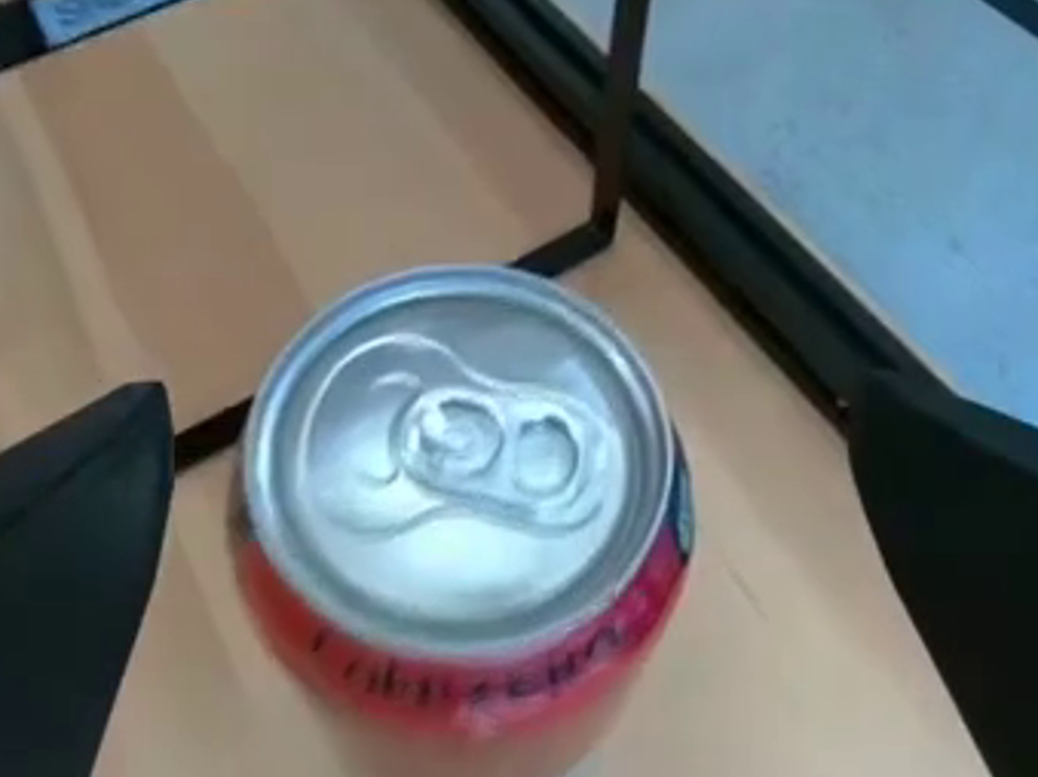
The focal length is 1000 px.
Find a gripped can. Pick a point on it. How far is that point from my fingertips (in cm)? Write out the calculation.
Where the fingertips would meet: pixel (515, 442), depth: about 10.9 cm
Gripped can: pixel (463, 487), depth: about 12.4 cm
Ahead = object depth - fingertip depth = 12.4 - 10.9 = 1.5 cm
Right of the fingertips: about -0.5 cm
Down from the fingertips: about 0.8 cm
Distance = sqrt(ahead^2 + right^2 + down^2) = sqrt(1.5^2 + (-0.5)^2 + 0.8^2) = 1.8 cm
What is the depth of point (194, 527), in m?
0.252
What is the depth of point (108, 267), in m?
0.304
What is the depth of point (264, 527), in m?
0.121
